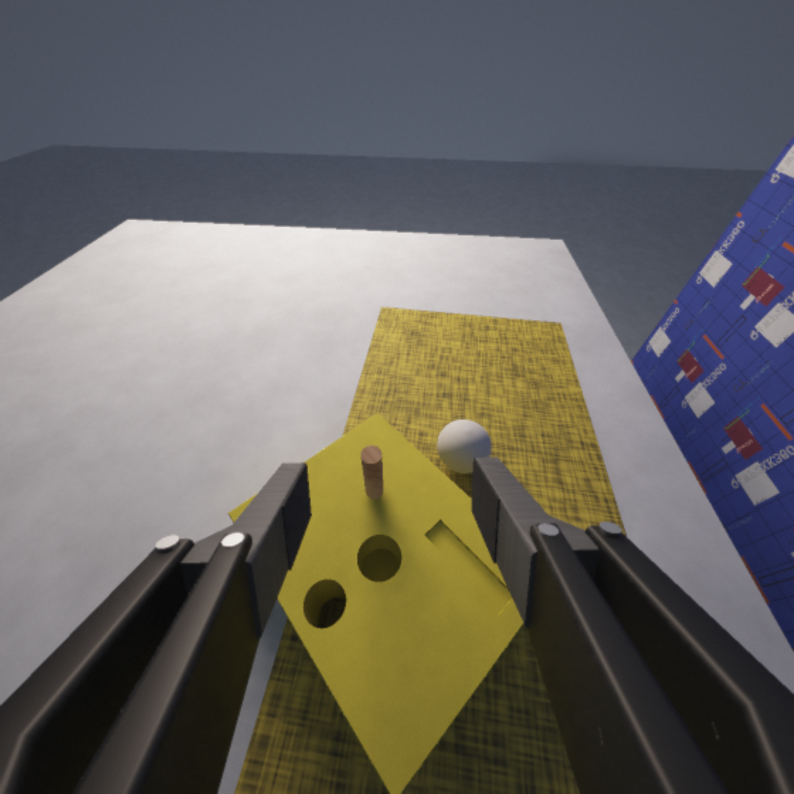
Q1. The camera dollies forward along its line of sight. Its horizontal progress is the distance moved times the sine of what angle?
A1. about 42 deg

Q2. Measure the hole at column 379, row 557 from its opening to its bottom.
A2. about 1.0 inches

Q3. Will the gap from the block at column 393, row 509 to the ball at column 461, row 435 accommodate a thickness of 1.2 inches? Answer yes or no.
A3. no

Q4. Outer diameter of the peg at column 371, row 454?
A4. about 0.5 inches

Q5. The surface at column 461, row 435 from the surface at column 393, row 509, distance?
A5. about 3.1 inches

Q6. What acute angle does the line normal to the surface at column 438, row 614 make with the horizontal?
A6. about 90 deg

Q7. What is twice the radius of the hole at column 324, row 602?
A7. about 0.9 inches

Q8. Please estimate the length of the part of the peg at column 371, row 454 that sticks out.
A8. about 1.7 inches

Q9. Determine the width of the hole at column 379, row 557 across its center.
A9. about 1.0 inches

